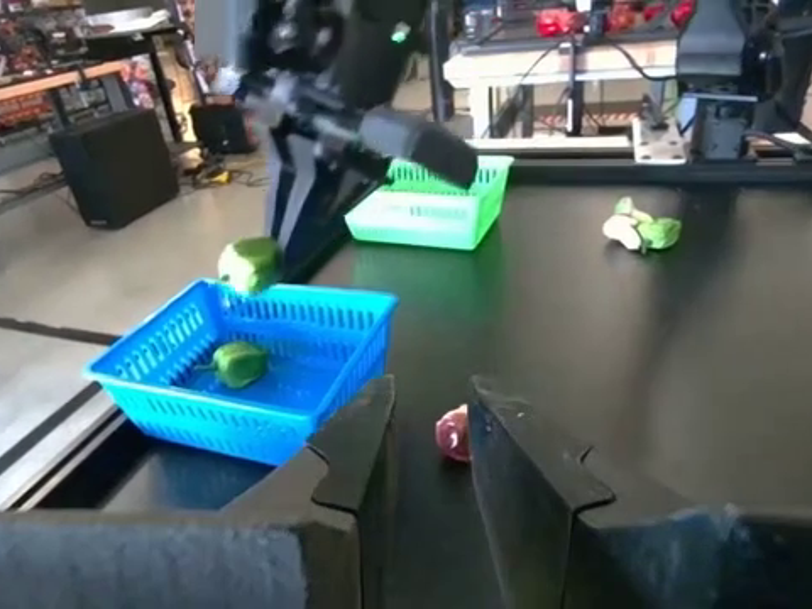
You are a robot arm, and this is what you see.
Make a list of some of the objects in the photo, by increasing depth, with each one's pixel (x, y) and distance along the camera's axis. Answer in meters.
green chili pepper: [241, 364]; 0.353 m
blue plastic basket: [323, 344]; 0.368 m
green and white vegetable: [636, 230]; 0.464 m
wooden workbench: [486, 75]; 1.618 m
black speaker box: [117, 168]; 3.258 m

